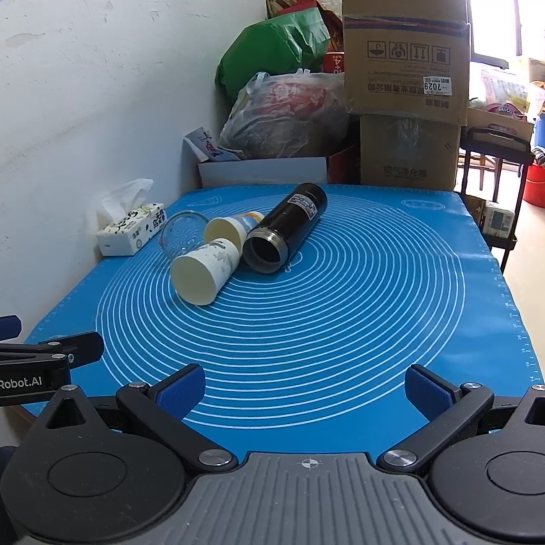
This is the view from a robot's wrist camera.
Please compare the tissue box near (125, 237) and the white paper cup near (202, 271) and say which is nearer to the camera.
The closer one is the white paper cup.

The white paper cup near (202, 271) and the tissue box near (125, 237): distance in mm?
257 mm

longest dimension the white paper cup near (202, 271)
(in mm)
Looks like 96 mm.

